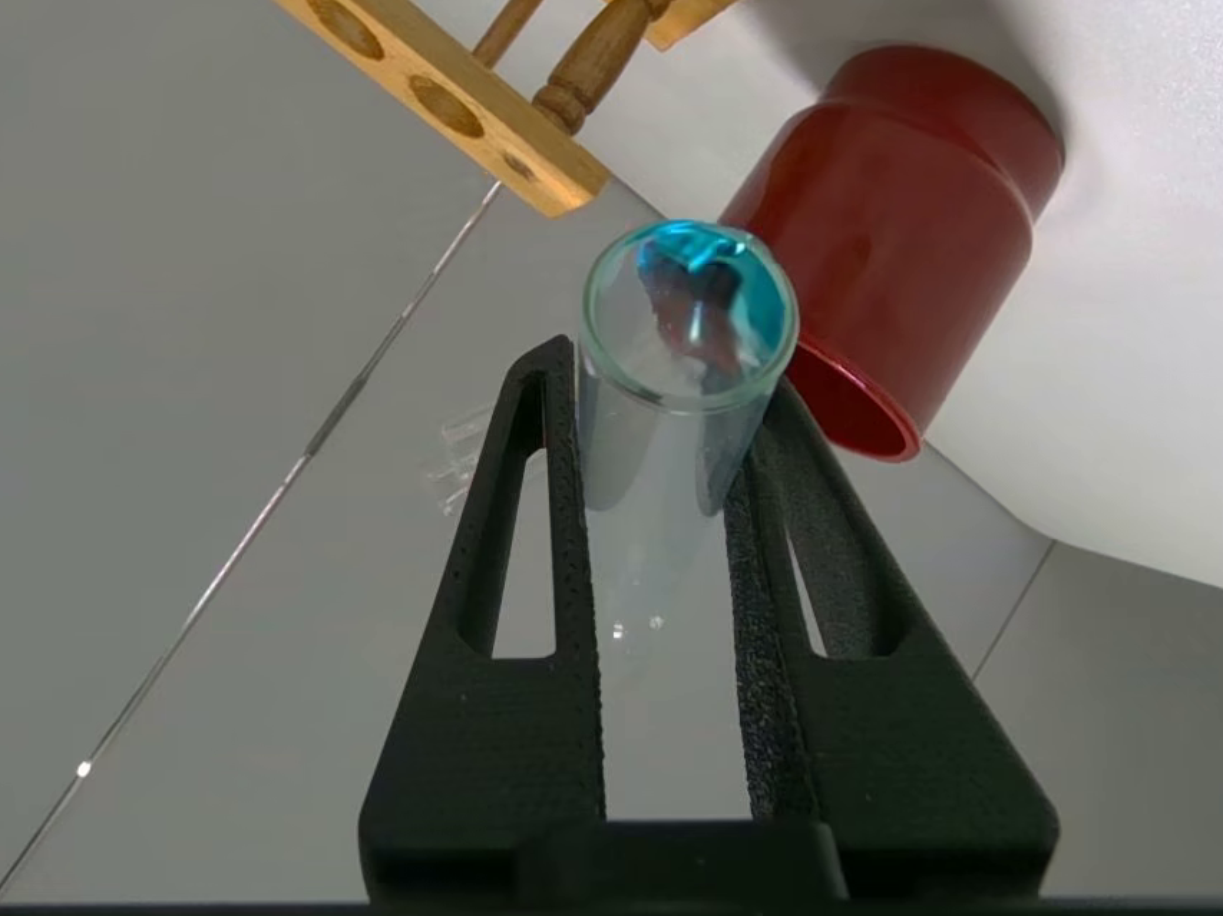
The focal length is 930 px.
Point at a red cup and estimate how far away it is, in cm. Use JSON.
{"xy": [901, 185], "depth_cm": 23.0}
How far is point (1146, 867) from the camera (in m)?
0.645
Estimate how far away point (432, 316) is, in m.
0.443
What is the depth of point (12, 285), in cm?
39.0
